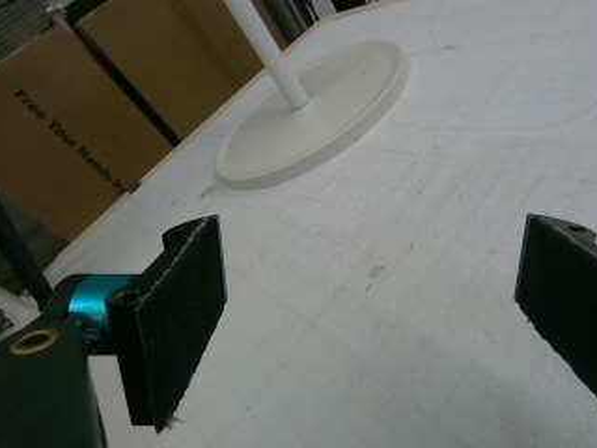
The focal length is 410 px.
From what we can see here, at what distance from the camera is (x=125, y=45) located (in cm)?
170.3

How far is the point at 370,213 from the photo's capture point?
0.238 metres

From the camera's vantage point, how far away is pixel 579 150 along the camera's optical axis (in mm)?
182

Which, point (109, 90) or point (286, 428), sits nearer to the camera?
point (286, 428)

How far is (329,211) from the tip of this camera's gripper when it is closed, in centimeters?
15.3

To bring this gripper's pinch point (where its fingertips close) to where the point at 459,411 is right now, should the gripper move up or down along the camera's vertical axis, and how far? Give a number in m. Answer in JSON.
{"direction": "down", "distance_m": 0.058}

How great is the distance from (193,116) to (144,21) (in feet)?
1.375

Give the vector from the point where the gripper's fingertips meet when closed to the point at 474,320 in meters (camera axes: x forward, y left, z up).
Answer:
(0.044, -0.053, -0.032)

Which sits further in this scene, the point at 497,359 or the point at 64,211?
the point at 64,211

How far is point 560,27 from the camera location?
26.1cm

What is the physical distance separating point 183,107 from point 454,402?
6.306 ft

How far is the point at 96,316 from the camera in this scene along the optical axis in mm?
77

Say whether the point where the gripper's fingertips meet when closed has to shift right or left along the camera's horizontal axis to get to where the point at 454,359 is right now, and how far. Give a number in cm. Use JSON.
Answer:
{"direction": "right", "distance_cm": 4.2}

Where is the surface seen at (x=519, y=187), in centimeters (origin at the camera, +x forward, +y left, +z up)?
(18.8, -10.7, 1.8)

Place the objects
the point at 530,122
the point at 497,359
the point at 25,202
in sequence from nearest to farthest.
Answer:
the point at 497,359, the point at 530,122, the point at 25,202

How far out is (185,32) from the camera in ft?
5.816

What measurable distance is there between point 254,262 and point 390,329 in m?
0.120

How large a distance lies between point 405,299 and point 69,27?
1.969m

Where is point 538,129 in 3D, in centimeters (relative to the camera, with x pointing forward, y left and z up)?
(20.8, -12.9, 5.1)

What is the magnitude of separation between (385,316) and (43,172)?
1878 mm

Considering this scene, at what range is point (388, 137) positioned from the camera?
11.27 inches

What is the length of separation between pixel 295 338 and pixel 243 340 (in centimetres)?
3.6

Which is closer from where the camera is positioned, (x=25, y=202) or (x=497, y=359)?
(x=497, y=359)

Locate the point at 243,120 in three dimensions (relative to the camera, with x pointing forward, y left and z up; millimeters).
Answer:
(460, 61, 116)

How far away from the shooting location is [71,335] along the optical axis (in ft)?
0.208

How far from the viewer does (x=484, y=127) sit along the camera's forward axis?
0.766ft

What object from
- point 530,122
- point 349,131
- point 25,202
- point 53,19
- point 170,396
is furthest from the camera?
point 53,19
